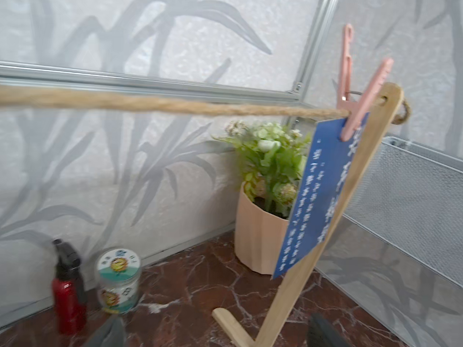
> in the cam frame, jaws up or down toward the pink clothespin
up
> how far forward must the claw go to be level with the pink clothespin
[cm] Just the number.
12.9
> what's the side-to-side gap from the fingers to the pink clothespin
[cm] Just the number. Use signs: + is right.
11.0
